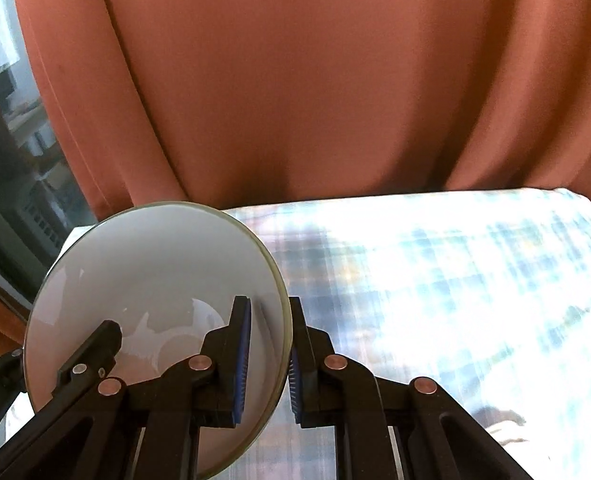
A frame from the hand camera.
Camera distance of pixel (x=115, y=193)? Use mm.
397 mm

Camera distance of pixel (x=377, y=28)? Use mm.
247 mm

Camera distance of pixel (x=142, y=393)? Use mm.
66 mm

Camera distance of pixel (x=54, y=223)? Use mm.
1090 mm

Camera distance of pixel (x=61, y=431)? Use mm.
42 mm

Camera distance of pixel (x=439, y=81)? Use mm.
307 mm

